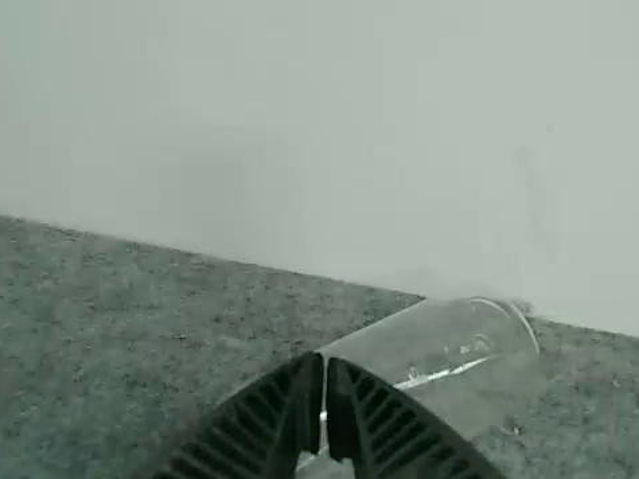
sensor-to-pale wall at (x=327, y=92) distance:
197 mm
estimated depth of the spot at pixel (x=166, y=92):
212 mm
viewer distance to the spot at pixel (x=433, y=327):
214 mm
distance from camera to the spot at pixel (x=89, y=248):
244 mm
the spot at pixel (x=589, y=176) depth:
191 mm
the spot at pixel (x=230, y=116) z distance from camera:
211 mm
